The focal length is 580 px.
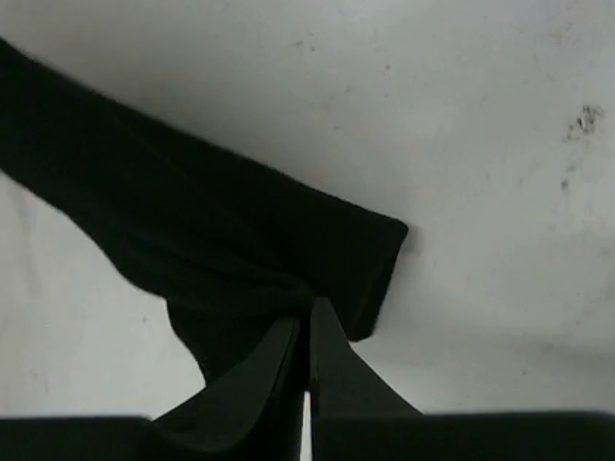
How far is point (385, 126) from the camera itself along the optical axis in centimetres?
20.2

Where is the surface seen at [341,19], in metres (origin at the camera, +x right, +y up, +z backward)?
(0.013, 0.077, -0.211)

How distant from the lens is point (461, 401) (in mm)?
192

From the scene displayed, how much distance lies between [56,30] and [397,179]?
0.931 ft

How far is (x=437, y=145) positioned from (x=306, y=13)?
7.8 cm

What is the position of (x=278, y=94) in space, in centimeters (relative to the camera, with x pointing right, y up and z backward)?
(-1.2, 5.6, -23.8)

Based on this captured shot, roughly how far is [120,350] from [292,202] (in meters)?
0.193

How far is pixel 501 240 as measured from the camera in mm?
176

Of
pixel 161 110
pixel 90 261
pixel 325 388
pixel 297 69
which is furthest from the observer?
pixel 90 261

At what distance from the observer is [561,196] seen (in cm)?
16.1

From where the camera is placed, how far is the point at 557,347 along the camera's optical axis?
16.7 cm

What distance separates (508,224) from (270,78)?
119mm

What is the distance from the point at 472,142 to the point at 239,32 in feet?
0.403

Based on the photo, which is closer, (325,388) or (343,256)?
(325,388)

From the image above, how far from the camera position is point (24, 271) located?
46.8 cm

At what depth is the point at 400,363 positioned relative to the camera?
0.209 metres

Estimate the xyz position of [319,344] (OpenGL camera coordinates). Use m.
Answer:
(0.002, -0.022, -0.111)

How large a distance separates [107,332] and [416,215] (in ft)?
0.830

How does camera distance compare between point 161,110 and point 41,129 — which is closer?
point 41,129

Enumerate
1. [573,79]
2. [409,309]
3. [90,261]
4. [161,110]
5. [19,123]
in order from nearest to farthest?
[573,79] → [19,123] → [409,309] → [161,110] → [90,261]

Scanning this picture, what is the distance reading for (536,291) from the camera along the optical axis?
17.0 centimetres

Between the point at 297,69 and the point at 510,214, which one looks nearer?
the point at 510,214

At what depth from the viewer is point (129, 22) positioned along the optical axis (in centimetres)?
31.3
